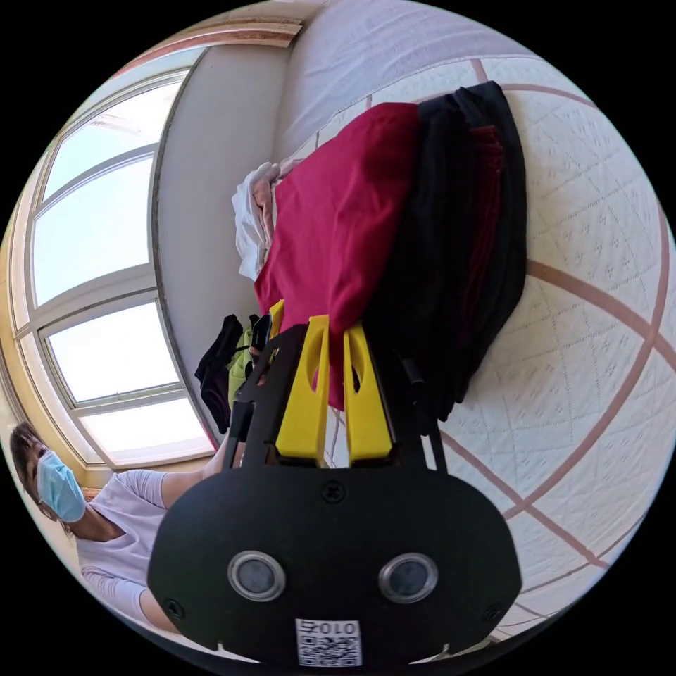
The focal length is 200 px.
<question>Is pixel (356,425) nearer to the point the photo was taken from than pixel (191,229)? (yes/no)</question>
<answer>yes</answer>
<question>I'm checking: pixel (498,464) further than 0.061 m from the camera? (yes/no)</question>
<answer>yes</answer>
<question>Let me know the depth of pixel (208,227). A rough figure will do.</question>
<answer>approximately 0.74 m</answer>
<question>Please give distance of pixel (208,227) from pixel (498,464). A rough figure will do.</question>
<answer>approximately 1.24 m</answer>
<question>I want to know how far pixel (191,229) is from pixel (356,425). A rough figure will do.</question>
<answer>approximately 1.16 m</answer>
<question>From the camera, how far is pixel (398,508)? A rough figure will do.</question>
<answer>approximately 0.04 m</answer>
